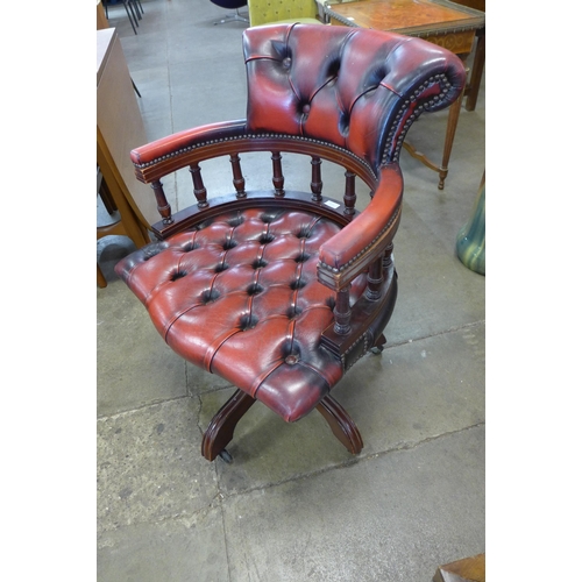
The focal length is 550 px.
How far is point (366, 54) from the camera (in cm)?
105.4
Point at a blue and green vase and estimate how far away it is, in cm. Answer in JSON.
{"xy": [474, 236], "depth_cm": 165.2}
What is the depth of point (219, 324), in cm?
103.1
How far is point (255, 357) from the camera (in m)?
0.974
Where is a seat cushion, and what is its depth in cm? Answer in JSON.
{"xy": [246, 302], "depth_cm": 107.1}
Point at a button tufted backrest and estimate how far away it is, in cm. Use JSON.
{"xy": [343, 85], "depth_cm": 109.3}
